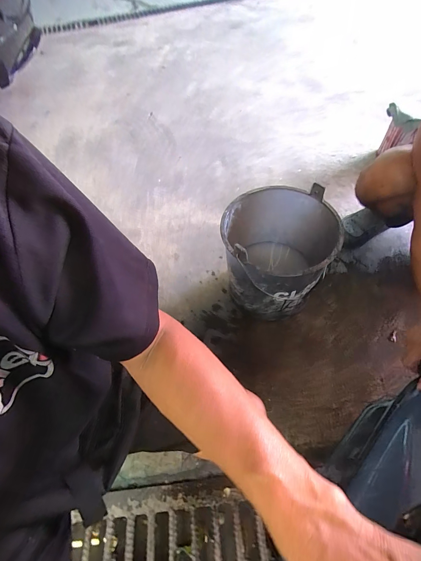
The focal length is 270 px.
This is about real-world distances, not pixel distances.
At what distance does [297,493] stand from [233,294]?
700 mm

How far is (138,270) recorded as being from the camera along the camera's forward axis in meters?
0.288

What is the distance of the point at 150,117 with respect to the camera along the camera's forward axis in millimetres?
1905

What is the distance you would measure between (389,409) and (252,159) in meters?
1.180

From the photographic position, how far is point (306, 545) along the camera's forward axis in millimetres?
178

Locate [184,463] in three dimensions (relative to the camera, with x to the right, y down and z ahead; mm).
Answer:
(-65, 463, 688)

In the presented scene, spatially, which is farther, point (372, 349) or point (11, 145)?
point (372, 349)

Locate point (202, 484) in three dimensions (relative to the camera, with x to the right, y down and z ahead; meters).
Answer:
(-0.019, 0.495, 0.661)

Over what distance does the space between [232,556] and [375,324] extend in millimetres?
718

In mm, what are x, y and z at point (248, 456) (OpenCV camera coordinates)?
(30, 139, 216)

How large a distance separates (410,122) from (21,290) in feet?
4.820

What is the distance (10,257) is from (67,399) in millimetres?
200

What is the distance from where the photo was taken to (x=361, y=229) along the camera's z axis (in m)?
0.933

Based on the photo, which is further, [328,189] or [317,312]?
[328,189]

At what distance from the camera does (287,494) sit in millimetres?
195

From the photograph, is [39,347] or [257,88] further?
[257,88]

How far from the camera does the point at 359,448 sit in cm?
50.4

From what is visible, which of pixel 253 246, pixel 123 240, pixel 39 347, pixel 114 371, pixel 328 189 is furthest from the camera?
pixel 328 189

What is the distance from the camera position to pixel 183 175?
1.400 meters

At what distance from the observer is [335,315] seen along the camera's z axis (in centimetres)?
83.1

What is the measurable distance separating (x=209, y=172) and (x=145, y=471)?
47.42 inches

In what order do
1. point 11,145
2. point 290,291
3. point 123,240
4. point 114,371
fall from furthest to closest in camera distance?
1. point 290,291
2. point 114,371
3. point 123,240
4. point 11,145

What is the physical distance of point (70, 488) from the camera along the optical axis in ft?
1.278
